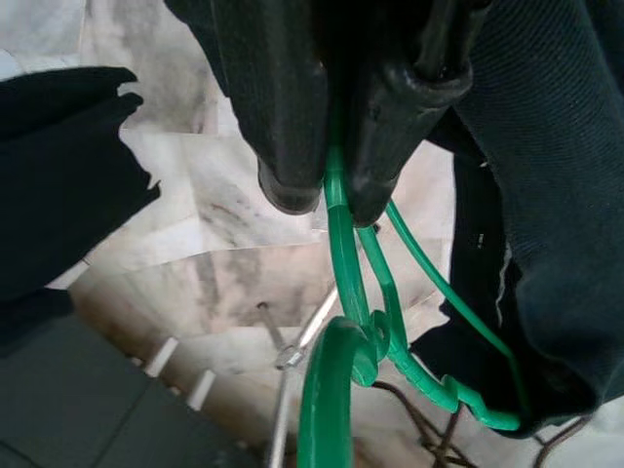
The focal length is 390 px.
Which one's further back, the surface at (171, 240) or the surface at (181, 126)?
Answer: Comparing how far the surface at (171, 240) and the surface at (181, 126) are from the camera, the farther is the surface at (171, 240).
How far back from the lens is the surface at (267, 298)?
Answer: The surface at (267, 298) appears at a camera distance of 1200mm.
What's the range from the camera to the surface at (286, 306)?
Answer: The estimated depth of the surface at (286, 306) from the camera is 1202mm.
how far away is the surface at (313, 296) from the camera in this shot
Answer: The surface at (313, 296) appears at a camera distance of 1156mm.
